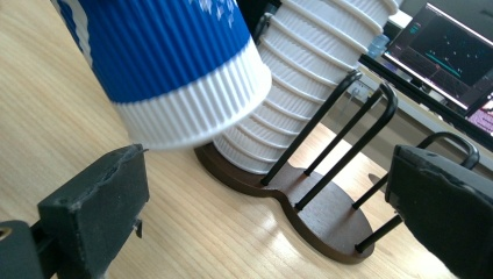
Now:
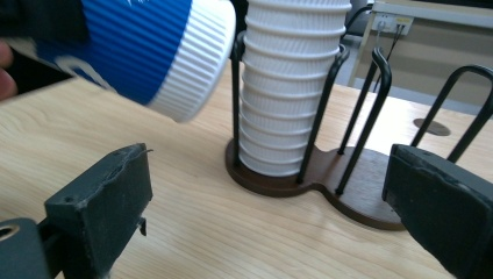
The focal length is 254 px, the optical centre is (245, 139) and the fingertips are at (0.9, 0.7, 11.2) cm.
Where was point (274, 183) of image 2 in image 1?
[240, 175]
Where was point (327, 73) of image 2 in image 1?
[337, 84]
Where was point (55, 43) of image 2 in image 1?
out of view
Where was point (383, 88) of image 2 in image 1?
[382, 120]
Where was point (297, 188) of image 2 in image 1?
[260, 188]
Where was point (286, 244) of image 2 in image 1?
[234, 239]
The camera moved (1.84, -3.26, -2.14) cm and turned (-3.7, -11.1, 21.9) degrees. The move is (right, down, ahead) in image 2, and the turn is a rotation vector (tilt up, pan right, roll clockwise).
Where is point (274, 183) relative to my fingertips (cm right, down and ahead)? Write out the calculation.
In image 1: (240, 175)
Lens distortion: small
With the camera's turn undone = (240, 175) rotated by (3.7, 11.1, -21.9) degrees = (299, 149)
Parallax in y = 149 - 183 = -34 px
Pixels from centre = 149 - 139 = 10 px
Depth = (focal length * move down - pixels from centre * move ahead) / parallax = (254 * (-3.26) - 10 * (-2.14)) / (-34) = (-828.04 - (-21.4)) / (-34) = -806.64 / (-34) = 23.7 cm
Right of the camera = (x - centre x) * depth / focal length = (274 - 245) * 23.7 / 254 = 2.7 cm
Down from the camera = (y - centre y) * depth / focal length = (183 - 139) * 23.7 / 254 = 4.1 cm
Offset = (right, down, depth) - fingertips = (2.7, 4.1, 23.7) - (0.9, 0.7, 11.2) = (1.8, 3.4, 12.5) cm
If I closed now, would that point be between the fingertips? no
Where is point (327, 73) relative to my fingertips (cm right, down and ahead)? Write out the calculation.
In image 1: (337, 84)
Lens distortion: small
With the camera's turn undone = (337, 84) rotated by (3.7, 11.1, -21.9) degrees = (364, 17)
Parallax in y = 17 - 73 = -56 px
Pixels from centre = 17 - 139 = -122 px
Depth = (focal length * move down - pixels from centre * move ahead) / parallax = (254 * (-3.26) - (-122) * (-2.14)) / (-56) = (-828.04 - 261.08) / (-56) = -1089.12 / (-56) = 19.4 cm
Right of the camera = (x - centre x) * depth / focal length = (327 - 245) * 19.4 / 254 = 6.3 cm
Down from the camera = (y - centre y) * depth / focal length = (73 - 139) * 19.4 / 254 = -5.0 cm
Offset = (right, down, depth) - fingertips = (6.3, -5.0, 19.4) - (0.9, 0.7, 11.2) = (5.4, -5.7, 8.2) cm
If I closed now, would that point be between the fingertips? no
